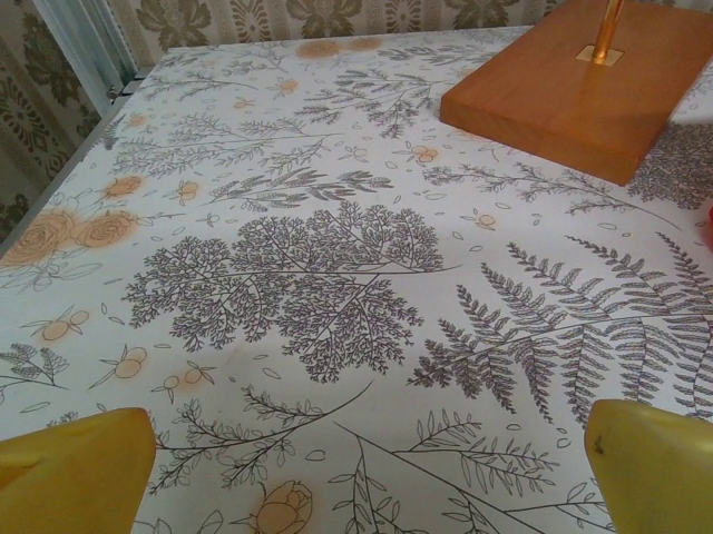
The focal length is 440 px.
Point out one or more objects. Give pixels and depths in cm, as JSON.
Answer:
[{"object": "orange-brown board", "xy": [579, 78], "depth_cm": 28.0}]

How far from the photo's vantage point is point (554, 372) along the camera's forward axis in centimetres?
16.9

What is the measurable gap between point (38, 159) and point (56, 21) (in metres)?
0.12

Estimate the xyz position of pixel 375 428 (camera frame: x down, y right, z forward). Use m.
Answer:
(0.060, 0.006, 0.160)

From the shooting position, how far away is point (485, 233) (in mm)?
220

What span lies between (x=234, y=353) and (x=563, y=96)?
0.24 meters

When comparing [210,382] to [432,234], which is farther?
[432,234]

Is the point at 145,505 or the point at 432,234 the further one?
the point at 432,234

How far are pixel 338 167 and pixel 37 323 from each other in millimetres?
177

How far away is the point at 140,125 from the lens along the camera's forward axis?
0.32m

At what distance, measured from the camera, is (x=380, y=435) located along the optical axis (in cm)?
15.8

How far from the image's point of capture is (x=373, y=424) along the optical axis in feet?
0.53

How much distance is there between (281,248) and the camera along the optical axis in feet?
0.74

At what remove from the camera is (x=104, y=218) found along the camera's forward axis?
253 mm

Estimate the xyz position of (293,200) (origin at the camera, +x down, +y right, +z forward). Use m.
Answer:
(-0.038, -0.038, 0.249)

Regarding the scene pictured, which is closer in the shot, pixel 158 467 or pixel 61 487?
pixel 61 487

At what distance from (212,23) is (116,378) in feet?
1.17

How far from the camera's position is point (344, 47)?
0.38 metres
